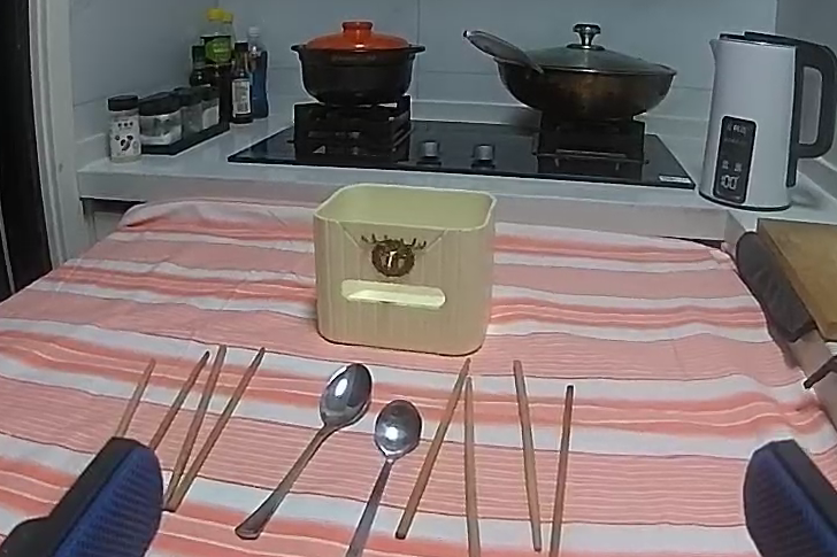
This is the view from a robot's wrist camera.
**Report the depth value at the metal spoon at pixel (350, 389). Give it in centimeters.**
Approximately 56.6 cm

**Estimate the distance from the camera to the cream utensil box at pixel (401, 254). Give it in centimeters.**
Approximately 63.9 cm

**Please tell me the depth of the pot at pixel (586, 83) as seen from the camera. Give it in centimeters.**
Approximately 112.0 cm

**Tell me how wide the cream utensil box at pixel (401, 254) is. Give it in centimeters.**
Approximately 16.5 cm

